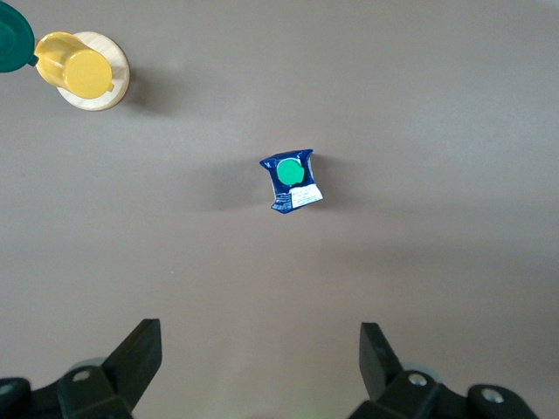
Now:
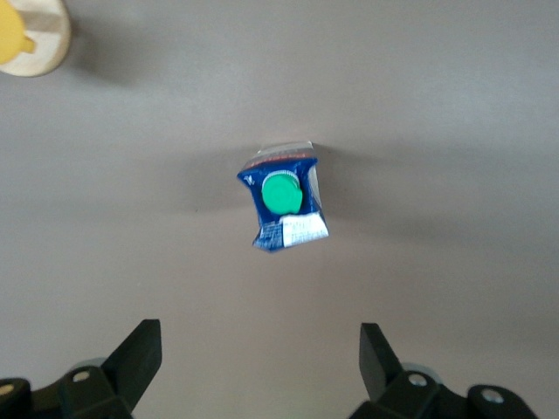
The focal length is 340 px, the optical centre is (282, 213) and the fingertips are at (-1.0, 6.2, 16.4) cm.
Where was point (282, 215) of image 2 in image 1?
[291, 187]
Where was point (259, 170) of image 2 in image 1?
[274, 158]
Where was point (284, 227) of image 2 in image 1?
[292, 196]
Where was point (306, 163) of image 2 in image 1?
[305, 152]
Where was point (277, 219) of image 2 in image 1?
[287, 190]
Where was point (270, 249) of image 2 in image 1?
[283, 210]
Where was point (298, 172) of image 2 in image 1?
[300, 158]
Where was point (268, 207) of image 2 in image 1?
[281, 181]
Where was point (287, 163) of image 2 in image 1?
[293, 153]
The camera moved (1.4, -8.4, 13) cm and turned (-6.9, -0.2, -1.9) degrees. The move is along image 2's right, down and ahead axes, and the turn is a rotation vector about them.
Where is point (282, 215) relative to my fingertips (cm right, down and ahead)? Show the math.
Same point in image 1: (291, 187)
Lens distortion: small
Without the rotation = (291, 187) rotated by (6.9, 0.2, 1.9) degrees = (294, 146)
Shift in y = 146 - 215 = -69 px
Pixels from centre = 146 - 213 = -67 px
Depth = (focal length * move down - pixels from centre * move ahead) / shift = (340 * (-8.4) - (-67) * 13) / (-69) = (-2856 - (-871)) / (-69) = -1985 / (-69) = 28.8 cm
Right of the camera = (x - centre x) * depth / focal length = (282 - 282) * 28.8 / 340 = 0.0 cm
Down from the camera = (y - centre y) * depth / focal length = (215 - 213) * 28.8 / 340 = 0.2 cm
Offset = (right, down, depth) - fingertips = (0.0, 0.2, 28.8) - (-1.0, 6.2, 16.4) = (1.0, -6.0, 12.4) cm
Between the fingers? no
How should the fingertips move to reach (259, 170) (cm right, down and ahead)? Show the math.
Same point in image 1: (274, 158)
Lens distortion: small
Without the rotation = (274, 158) rotated by (6.9, 0.2, 1.9) degrees = (278, 115)
Shift in y = 115 - 170 = -55 px
Pixels from centre = 115 - 213 = -98 px
Depth = (focal length * move down - pixels from centre * move ahead) / shift = (340 * (-8.4) - (-98) * 13) / (-55) = (-2856 - (-1274)) / (-55) = -1582 / (-55) = 28.8 cm
Right of the camera = (x - centre x) * depth / focal length = (259 - 282) * 28.8 / 340 = -1.9 cm
Down from the camera = (y - centre y) * depth / focal length = (170 - 213) * 28.8 / 340 = -3.6 cm
Offset = (right, down, depth) - fingertips = (-1.9, -3.6, 28.8) - (-1.0, 6.2, 16.4) = (-0.9, -9.8, 12.4) cm
Between the fingers? no
